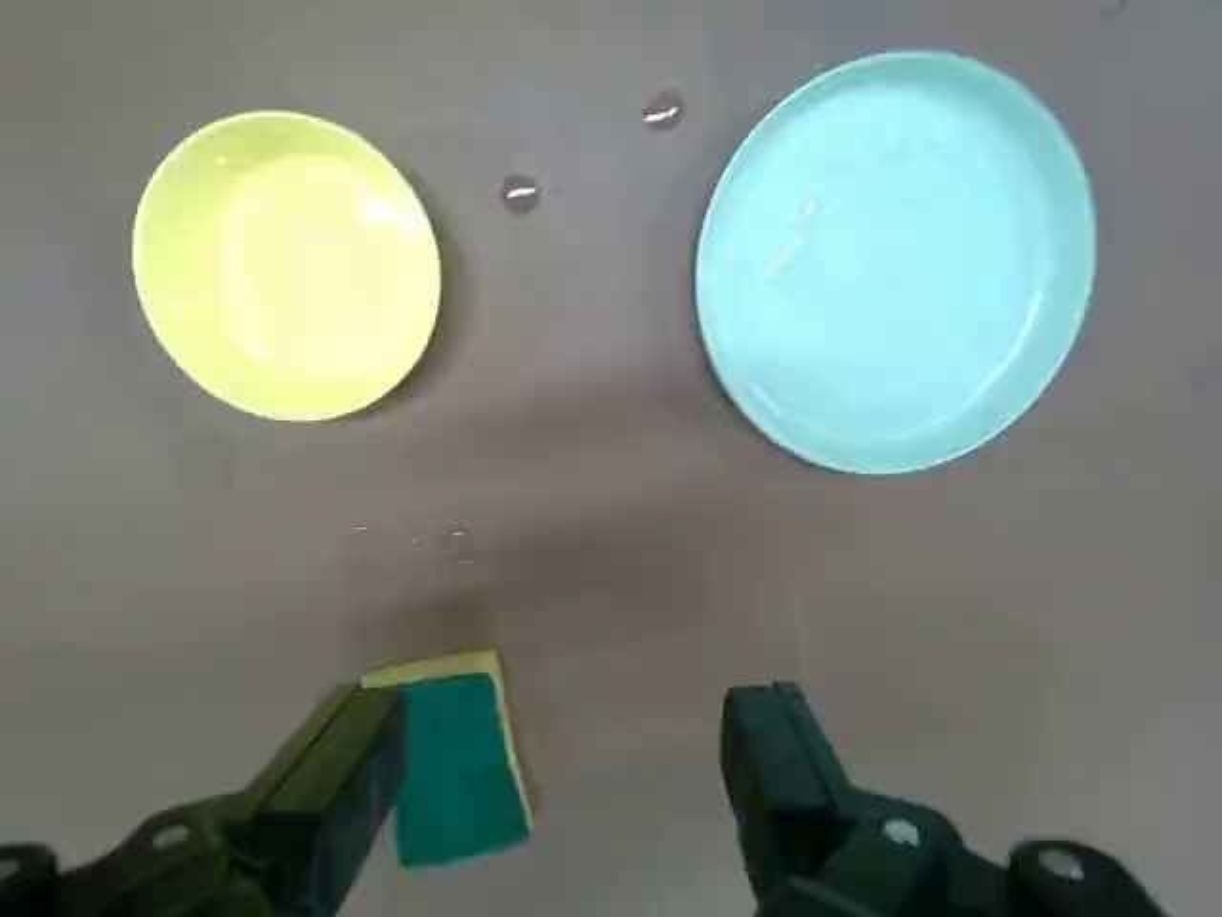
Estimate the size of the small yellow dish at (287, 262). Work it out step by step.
Actual size ≈ 12.1 cm
Edges: (286, 113), (286, 419)
Apparent size = 419 - 113 = 306 px
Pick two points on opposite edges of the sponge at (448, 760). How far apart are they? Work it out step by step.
Actual size ≈ 10.7 cm
Edges: (427, 659), (469, 857)
Apparent size = sqrt((469 - 427)^2 + (857 - 659)^2) = 202 px
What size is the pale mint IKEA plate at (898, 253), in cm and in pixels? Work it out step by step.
Actual size ≈ 18.5 cm
Edges: (746, 414), (1048, 111)
Apparent size = sqrt((1048 - 746)^2 + (414 - 111)^2) = 428 px
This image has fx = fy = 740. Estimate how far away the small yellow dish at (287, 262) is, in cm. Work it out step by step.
Distance from the camera = focal length * actual size / apparent size = 740 * 12.1 / 306 = 29.3 cm
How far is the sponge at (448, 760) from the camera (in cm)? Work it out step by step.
Distance from the camera = focal length * actual size / apparent size = 740 * 10.7 / 202 = 39.2 cm
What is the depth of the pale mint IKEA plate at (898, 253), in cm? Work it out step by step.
Distance from the camera = focal length * actual size / apparent size = 740 * 18.5 / 428 = 32.0 cm
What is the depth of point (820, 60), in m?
0.326
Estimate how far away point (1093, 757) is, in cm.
42.3
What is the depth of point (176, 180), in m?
0.287
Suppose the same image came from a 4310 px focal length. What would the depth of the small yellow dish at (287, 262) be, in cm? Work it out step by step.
Distance from the camera = focal length * actual size / apparent size = 4310 * 12.1 / 306 = 170.4 cm
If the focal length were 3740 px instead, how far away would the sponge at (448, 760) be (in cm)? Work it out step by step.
Distance from the camera = focal length * actual size / apparent size = 3740 * 10.7 / 202 = 198.1 cm
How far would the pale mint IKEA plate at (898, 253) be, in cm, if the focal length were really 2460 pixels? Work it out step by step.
Distance from the camera = focal length * actual size / apparent size = 2460 * 18.5 / 428 = 106.3 cm
